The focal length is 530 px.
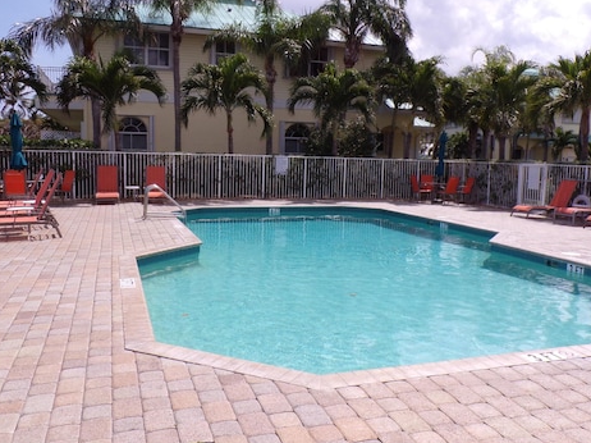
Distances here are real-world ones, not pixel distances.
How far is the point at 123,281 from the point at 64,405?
127 inches

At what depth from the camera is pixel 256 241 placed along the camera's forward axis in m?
12.1

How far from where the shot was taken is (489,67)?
20275 millimetres

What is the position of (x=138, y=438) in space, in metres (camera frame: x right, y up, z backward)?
(-0.85, -1.18, -2.95)

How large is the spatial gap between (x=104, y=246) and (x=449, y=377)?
6360mm

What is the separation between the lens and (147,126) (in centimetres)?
2165

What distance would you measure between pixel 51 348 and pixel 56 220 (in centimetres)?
736

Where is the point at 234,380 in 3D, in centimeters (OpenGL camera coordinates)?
(-42, -110, -373)

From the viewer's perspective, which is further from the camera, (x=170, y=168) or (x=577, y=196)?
(x=170, y=168)

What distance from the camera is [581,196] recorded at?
1459 cm

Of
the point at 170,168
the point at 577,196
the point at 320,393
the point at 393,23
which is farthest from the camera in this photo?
the point at 393,23

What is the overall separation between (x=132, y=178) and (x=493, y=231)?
1103 centimetres

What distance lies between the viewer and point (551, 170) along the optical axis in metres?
15.8

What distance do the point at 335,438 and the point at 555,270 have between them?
7.17 metres

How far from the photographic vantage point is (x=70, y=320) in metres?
4.90

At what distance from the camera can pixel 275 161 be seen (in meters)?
18.8

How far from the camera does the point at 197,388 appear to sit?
3595mm

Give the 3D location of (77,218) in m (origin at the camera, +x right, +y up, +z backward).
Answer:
(-4.94, 0.08, -12.07)

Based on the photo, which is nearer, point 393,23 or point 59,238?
point 59,238

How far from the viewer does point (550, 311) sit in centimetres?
720

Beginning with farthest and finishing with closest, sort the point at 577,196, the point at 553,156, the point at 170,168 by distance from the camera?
the point at 553,156 → the point at 170,168 → the point at 577,196

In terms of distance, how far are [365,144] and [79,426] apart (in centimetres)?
2007

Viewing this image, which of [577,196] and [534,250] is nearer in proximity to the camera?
[534,250]
